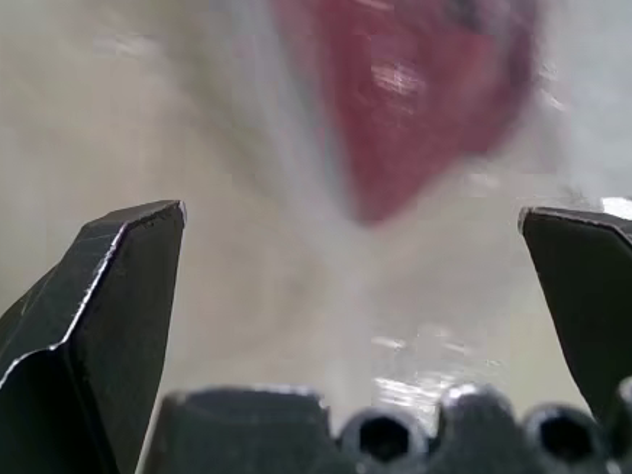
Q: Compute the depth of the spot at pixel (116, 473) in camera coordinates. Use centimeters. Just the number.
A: 6.7
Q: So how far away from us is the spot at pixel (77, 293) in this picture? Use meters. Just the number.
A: 0.064
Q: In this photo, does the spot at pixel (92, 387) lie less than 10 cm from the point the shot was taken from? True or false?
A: true
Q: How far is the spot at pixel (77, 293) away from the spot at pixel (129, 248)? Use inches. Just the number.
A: 0.4
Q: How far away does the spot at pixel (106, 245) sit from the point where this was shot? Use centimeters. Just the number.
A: 7.1
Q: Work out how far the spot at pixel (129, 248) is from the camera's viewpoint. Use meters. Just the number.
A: 0.074
